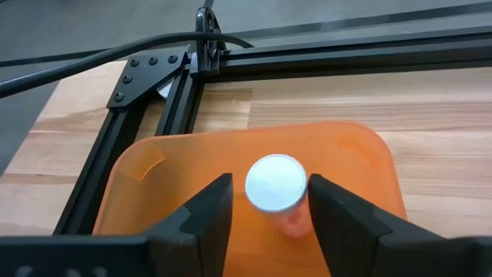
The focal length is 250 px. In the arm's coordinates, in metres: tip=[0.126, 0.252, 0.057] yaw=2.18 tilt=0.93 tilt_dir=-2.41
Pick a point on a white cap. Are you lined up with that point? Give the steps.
White cap: at (274, 182)
Going straight down, the gripper lands at: (271, 184)
Gap right in the image ≈ 0.002 m
Gap up in the image ≈ -0.003 m
Image right, in the arm's axes = (cos(yaw), sin(yaw)) = (cos(2.18), sin(2.18)) = (-0.572, 0.820)
Image up, in the arm's axes = (-sin(yaw), cos(yaw)) = (-0.820, -0.572)
Move = gap right · image right + gap up · image up = 0.002 · (-0.572, 0.820) + (-0.003) · (-0.820, -0.572) = (0.001, 0.003) m
Goal = tip + move = (0.126, 0.252) + (0.001, 0.003) = (0.127, 0.255) m
Distance to move = √(0.001² + 0.003²) = 0.003 m
Lined up (within 0.02 m)? 0.003 < 0.02, so yes
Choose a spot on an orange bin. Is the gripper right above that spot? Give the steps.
Orange bin: at (192, 166)
Going straight down, the gripper lands at: (271, 184)
Gap right in the image ≈ -0.047 m
Gap up in the image ≈ 0.022 m
Image right, in the arm's axes = (cos(yaw), sin(yaw)) = (cos(2.18), sin(2.18)) = (-0.572, 0.820)
Image up, in the arm's axes = (-sin(yaw), cos(yaw)) = (-0.820, -0.572)
Move = gap right · image right + gap up · image up = -0.047 · (-0.572, 0.820) + 0.022 · (-0.820, -0.572) = (0.009, -0.051) m
Goal = tip + move = (0.126, 0.252) + (0.009, -0.051) = (0.135, 0.201) m
Distance to move = √(0.009² + (-0.051)²) = 0.052 m
Lined up (within 0.02 m)? 0.052 ≥ 0.02, so no
